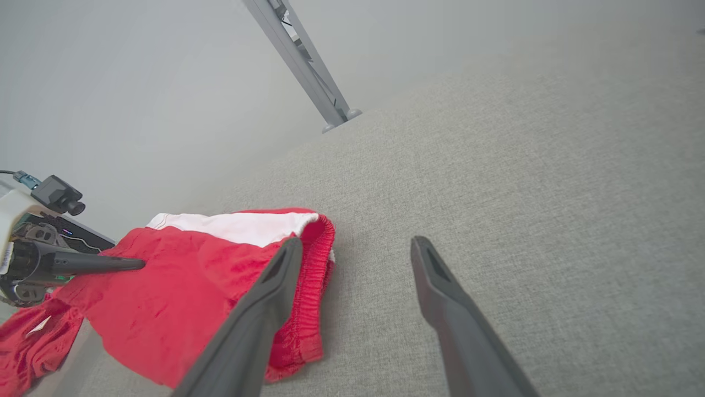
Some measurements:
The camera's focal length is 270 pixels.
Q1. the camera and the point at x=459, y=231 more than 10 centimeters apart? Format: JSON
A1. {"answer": true}

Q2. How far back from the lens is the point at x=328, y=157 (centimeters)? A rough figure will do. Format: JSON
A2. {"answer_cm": 33}

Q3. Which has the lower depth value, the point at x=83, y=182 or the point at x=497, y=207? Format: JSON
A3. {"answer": "point at x=497, y=207"}

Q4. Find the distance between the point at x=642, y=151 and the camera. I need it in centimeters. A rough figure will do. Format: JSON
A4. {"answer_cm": 16}

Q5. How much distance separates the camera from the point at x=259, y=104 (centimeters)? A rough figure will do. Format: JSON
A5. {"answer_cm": 65}

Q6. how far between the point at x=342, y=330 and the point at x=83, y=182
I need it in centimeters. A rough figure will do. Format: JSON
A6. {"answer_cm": 104}

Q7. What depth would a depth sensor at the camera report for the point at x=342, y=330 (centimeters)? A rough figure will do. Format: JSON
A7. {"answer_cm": 18}

